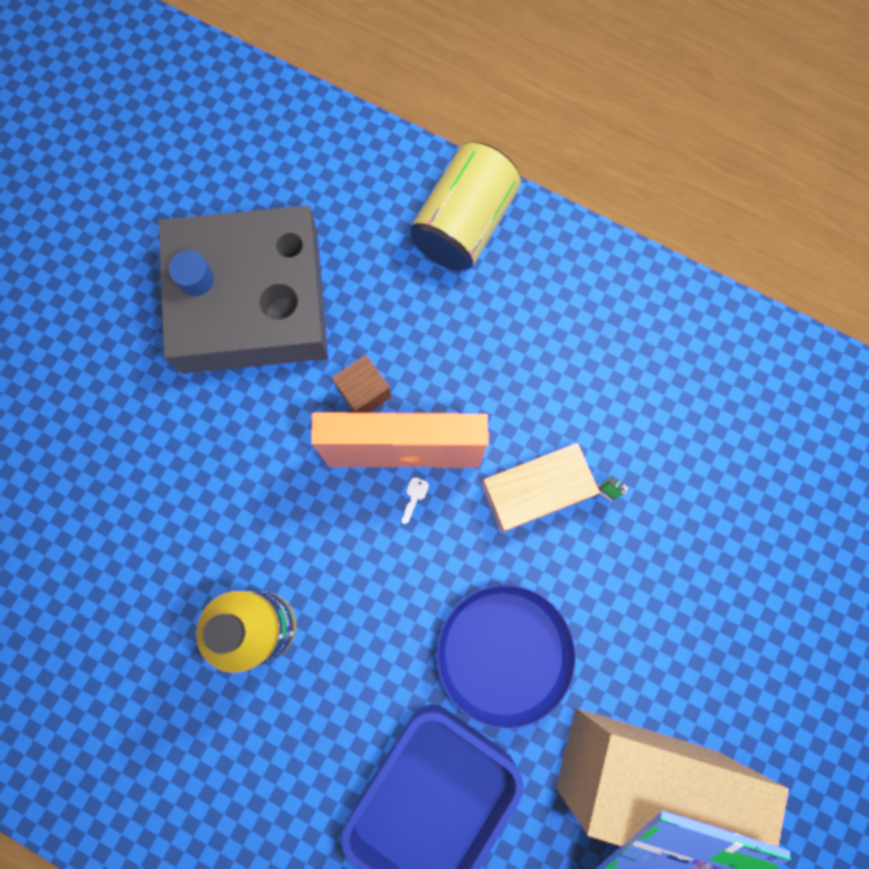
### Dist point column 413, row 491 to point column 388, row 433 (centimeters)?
approximately 12.0 centimeters

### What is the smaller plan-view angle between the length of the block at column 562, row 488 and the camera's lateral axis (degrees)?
approximately 21 degrees

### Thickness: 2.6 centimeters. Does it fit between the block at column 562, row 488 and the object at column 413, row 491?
yep

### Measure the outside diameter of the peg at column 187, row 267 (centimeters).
approximately 3.5 centimeters

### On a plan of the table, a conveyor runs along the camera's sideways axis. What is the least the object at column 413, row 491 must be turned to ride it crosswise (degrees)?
approximately 19 degrees

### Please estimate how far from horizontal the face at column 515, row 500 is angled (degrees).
approximately 0 degrees

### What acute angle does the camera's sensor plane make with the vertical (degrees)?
approximately 78 degrees

